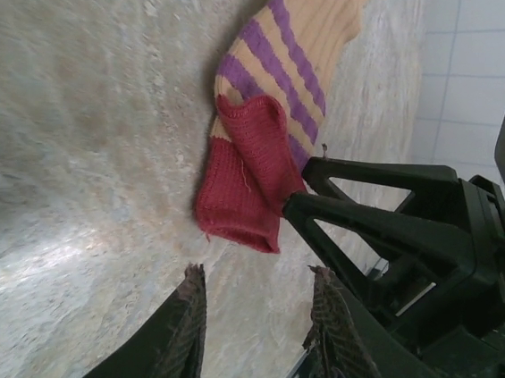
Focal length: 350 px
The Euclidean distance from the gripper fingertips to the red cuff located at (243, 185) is 3 in.
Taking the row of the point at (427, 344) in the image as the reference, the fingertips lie above it.
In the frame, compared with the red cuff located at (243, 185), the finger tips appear lower.
